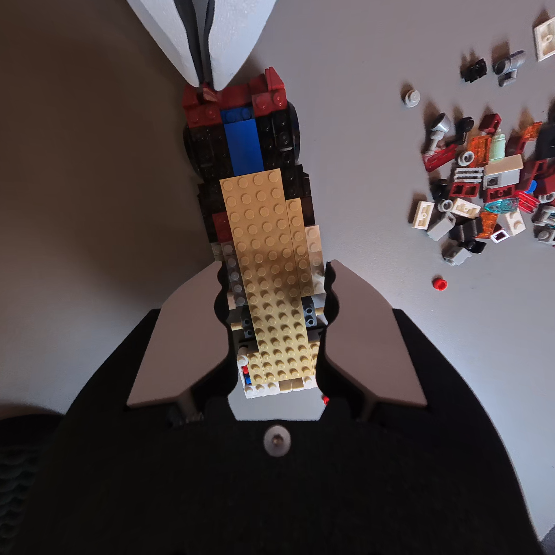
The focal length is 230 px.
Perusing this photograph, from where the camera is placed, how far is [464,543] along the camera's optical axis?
0.122 feet

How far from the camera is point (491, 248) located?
15.5cm

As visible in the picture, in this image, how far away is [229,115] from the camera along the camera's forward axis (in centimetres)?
11.6

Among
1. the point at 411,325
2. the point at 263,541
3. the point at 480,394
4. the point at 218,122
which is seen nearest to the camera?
the point at 263,541

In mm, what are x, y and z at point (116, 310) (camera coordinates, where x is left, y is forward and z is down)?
(110, 159, 23)

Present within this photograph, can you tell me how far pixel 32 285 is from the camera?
0.153 meters

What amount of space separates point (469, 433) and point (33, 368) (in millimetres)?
252

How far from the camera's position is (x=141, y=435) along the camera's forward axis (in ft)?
0.177

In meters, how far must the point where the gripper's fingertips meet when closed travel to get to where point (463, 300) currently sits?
0.136

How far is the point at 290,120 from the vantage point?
0.111 metres

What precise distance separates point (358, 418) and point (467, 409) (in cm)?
2.7

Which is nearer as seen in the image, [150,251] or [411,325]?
[411,325]

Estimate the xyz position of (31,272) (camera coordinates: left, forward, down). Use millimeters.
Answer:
(159, 150, -3)

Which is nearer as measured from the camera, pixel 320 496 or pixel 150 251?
pixel 320 496

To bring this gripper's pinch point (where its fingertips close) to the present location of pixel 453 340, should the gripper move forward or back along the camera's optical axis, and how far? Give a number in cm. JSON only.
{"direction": "forward", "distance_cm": 2.9}

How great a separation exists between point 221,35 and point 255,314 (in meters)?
0.122

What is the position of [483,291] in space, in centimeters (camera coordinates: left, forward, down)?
(-14.5, 16.3, 1.0)

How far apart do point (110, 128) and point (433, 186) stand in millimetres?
190

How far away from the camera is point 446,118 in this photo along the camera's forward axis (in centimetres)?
12.6

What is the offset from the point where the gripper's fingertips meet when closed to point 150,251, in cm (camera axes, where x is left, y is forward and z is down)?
(8.1, 0.5, -0.8)

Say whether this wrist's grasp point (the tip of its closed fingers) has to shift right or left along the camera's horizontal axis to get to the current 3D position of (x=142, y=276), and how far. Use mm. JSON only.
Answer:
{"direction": "left", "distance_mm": 89}

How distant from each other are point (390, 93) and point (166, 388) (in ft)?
0.571

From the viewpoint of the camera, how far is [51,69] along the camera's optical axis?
4.78 inches

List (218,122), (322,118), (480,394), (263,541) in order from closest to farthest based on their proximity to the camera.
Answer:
(263,541)
(218,122)
(322,118)
(480,394)

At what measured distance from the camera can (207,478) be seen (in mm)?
44

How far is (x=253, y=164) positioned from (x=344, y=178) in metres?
0.057

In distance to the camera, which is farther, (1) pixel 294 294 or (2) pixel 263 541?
(1) pixel 294 294
